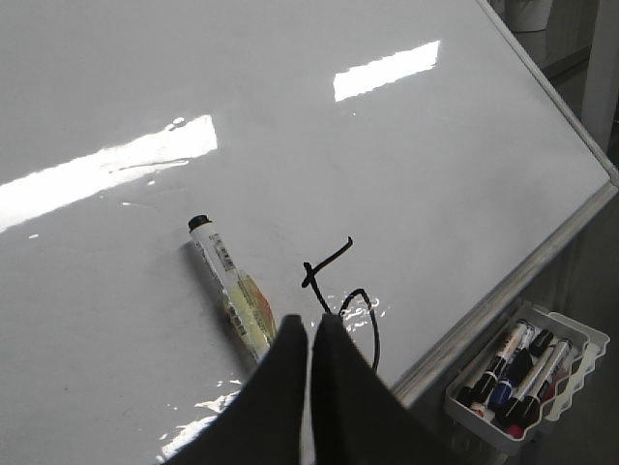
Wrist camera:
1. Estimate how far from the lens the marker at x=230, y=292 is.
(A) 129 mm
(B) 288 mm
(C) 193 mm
B
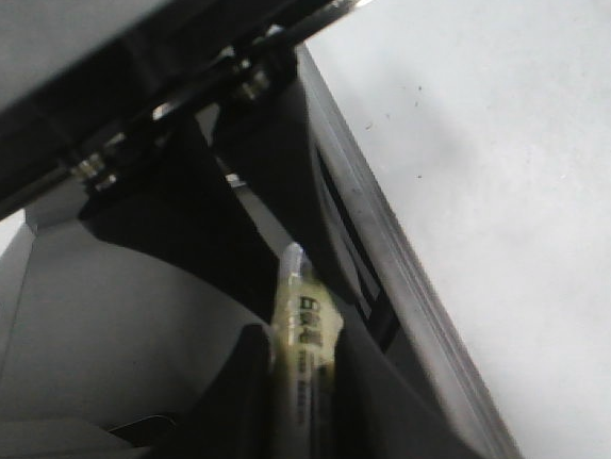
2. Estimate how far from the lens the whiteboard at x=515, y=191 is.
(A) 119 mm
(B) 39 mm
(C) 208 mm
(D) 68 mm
C
